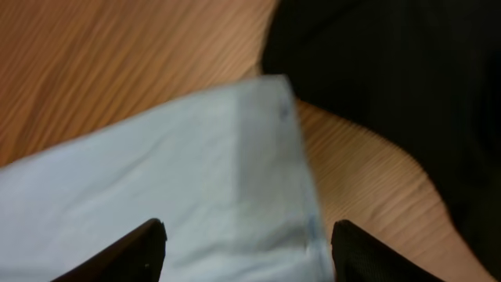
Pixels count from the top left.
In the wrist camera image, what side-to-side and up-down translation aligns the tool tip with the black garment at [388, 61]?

10 centimetres to the right / 5 centimetres up

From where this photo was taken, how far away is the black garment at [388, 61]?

18 centimetres

